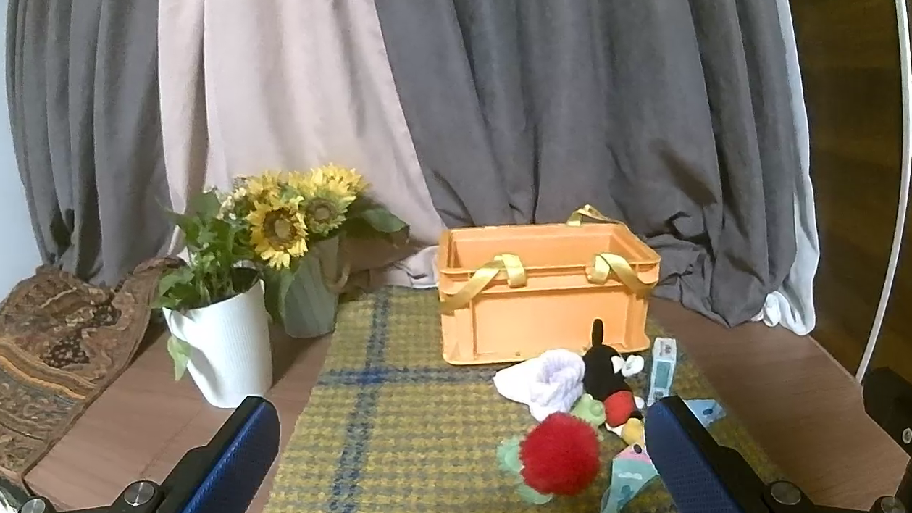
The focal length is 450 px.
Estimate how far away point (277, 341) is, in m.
0.69
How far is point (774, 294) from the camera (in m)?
0.62
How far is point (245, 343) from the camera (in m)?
0.51
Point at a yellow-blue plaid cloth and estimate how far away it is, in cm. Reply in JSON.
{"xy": [437, 503], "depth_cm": 37.2}
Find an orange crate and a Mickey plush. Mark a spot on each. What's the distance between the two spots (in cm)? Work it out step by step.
Orange crate: at (543, 302), depth ≈ 56.3 cm
Mickey plush: at (608, 378), depth ≈ 46.0 cm
Gap in the image plane ≈ 9.6 cm
Depth gap = 56.3 − 46.0 = 10.3 cm
Straight-line distance = √(gap in the image plane² + depth gap²) = √(9.6² + 10.3²) = 14.1 cm
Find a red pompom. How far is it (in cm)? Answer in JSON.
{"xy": [560, 453], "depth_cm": 35.6}
